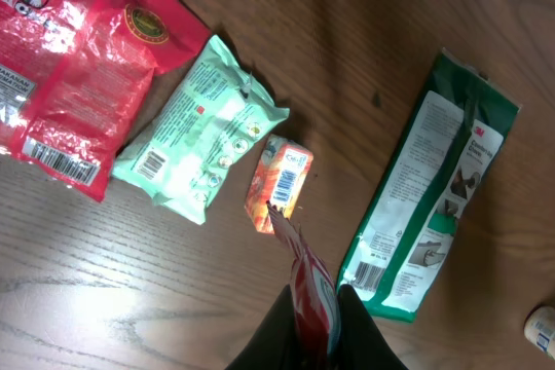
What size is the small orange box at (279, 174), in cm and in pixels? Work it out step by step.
Physical span ≈ 7.7 cm
Edges: (258, 231), (292, 142)
Span in the image = √((292 - 258)² + (231 - 142)²) = 95 px
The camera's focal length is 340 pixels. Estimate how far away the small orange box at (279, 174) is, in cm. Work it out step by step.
Distance = focal length · physical span / span in the image = 340 · 7.7 / 95 = 27.6 cm
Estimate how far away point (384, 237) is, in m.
0.372
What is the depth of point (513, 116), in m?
0.399
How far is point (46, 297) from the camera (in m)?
0.273
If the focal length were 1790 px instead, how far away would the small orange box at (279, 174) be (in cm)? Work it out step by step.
Distance = focal length · physical span / span in the image = 1790 · 7.7 / 95 = 145.1 cm
